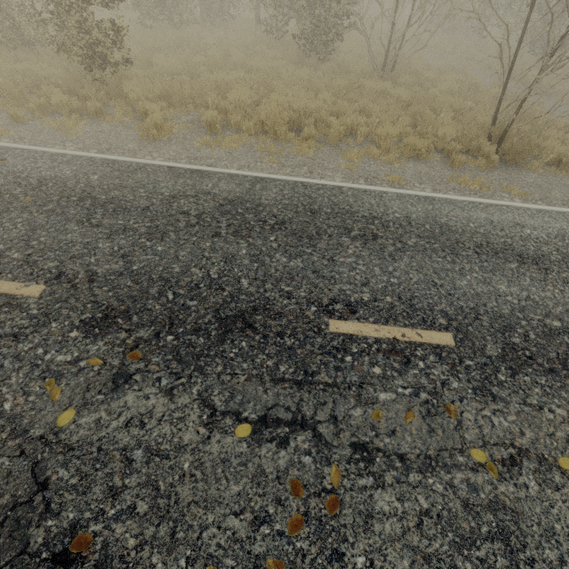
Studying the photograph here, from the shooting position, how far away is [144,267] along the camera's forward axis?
3818 mm

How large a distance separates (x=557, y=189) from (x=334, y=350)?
7653mm

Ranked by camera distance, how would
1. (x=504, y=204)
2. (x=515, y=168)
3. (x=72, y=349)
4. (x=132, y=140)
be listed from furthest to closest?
(x=515, y=168)
(x=132, y=140)
(x=504, y=204)
(x=72, y=349)

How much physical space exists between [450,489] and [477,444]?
0.54 metres

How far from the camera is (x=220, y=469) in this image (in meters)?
2.41

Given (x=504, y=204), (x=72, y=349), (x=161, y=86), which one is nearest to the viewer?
(x=72, y=349)

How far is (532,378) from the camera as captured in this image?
10.4 feet

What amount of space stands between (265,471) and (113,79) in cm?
1268

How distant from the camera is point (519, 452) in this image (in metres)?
2.67

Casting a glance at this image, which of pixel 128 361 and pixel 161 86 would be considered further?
pixel 161 86

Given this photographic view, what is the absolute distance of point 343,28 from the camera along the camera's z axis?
38.9 feet

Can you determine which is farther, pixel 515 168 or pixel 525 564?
pixel 515 168

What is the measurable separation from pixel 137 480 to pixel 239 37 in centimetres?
1941

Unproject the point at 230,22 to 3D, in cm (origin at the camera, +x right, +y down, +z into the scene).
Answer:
(-334, -1628, 1769)

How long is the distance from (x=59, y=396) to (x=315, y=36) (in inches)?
622

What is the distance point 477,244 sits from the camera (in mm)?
4781

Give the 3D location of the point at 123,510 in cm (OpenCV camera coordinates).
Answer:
(-125, 175, 220)

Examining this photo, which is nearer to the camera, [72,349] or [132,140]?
[72,349]

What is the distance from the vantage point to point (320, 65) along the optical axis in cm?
1162

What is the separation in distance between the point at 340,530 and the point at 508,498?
1495 mm

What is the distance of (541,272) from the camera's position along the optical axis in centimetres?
439

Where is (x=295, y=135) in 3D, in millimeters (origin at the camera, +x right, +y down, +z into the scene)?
(304, -4073, 7781)

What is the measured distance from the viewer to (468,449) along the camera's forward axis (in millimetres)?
2652
